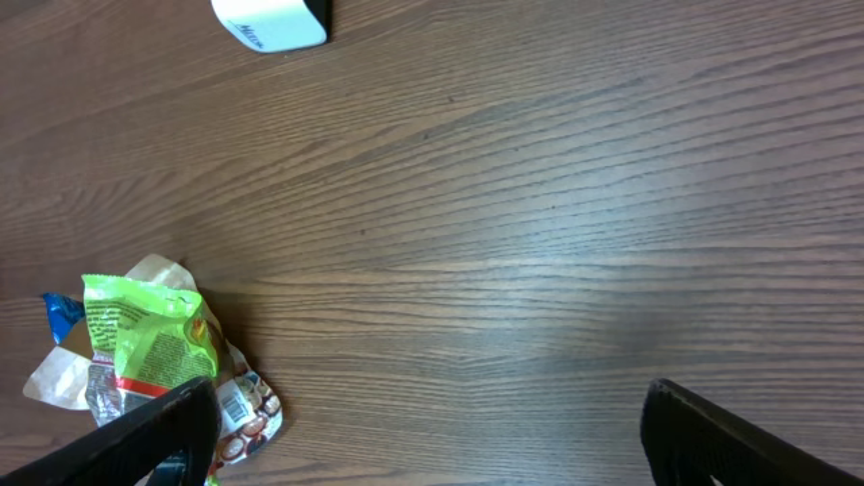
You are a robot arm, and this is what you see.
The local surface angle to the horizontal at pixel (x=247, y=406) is 38 deg.
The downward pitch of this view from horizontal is 70 deg.
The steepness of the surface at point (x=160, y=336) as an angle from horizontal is 51 deg.
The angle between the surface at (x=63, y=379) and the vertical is 52 deg.
